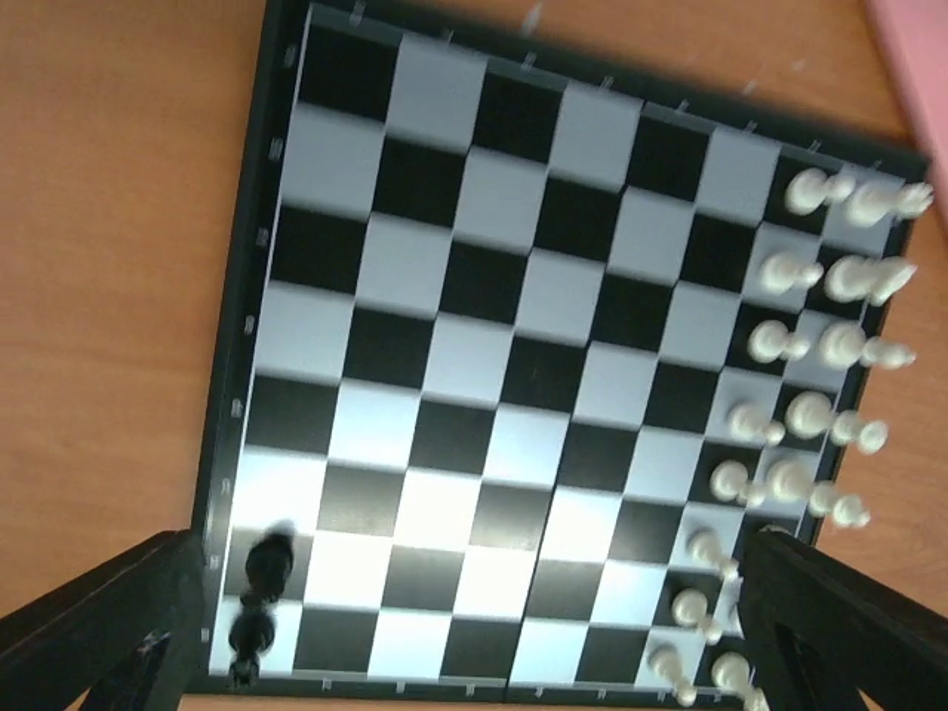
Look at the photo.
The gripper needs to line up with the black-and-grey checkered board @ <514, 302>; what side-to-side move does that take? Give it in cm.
Right by 1.7 centimetres.
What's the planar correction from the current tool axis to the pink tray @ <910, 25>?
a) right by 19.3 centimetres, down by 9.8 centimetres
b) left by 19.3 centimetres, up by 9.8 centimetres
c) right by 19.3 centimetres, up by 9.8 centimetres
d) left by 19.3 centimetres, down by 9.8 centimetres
c) right by 19.3 centimetres, up by 9.8 centimetres
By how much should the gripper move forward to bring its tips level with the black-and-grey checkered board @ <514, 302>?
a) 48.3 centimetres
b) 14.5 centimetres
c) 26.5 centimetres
b) 14.5 centimetres
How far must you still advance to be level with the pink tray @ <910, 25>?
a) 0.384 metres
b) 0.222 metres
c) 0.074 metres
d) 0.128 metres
b) 0.222 metres
